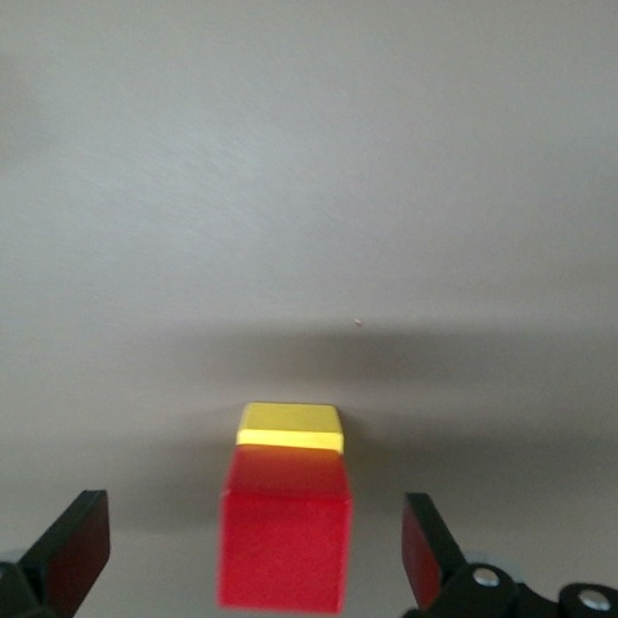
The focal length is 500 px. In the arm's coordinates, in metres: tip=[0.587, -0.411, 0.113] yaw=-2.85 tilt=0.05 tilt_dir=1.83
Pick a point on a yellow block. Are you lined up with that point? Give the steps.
Yellow block: at (291, 429)
Going straight down, the gripper lands at: (270, 396)
Error right in the image: about 0.012 m
Error up in the image: about -0.006 m
Image right, in the arm's axes = (cos(yaw), sin(yaw)) = (cos(-2.85), sin(-2.85)) = (-0.958, -0.287)
Image up, in the arm's axes = (-sin(yaw), cos(yaw)) = (0.287, -0.958)
Move = error right * image right + error up * image up = 0.012 * (-0.958, -0.287) + (-0.006) * (0.287, -0.958) = (-0.013, 0.002) m
New position = tip + move = (0.587, -0.411) + (-0.013, 0.002) = (0.574, -0.409) m
Length of the move = sqrt((-0.013)^2 + 0.002^2) = 0.013 m
Lined up (within 0.02 m)? 0.013 < 0.02, so yes
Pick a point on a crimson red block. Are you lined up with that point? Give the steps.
Crimson red block: at (285, 542)
Going straight down, the gripper lands at: (270, 396)
Error right in the image: about 0.009 m
Error up in the image: about -0.031 m
Image right, in the arm's axes = (cos(yaw), sin(yaw)) = (cos(-2.85), sin(-2.85)) = (-0.958, -0.287)
Image up, in the arm's axes = (-sin(yaw), cos(yaw)) = (0.287, -0.958)
Move = error right * image right + error up * image up = 0.009 * (-0.958, -0.287) + (-0.031) * (0.287, -0.958) = (-0.018, 0.027) m
New position = tip + move = (0.587, -0.411) + (-0.018, 0.027) = (0.569, -0.384) m
Length of the move = sqrt((-0.018)^2 + 0.027^2) = 0.032 m
Lined up (within 0.02 m)? 0.032 >= 0.02, so no
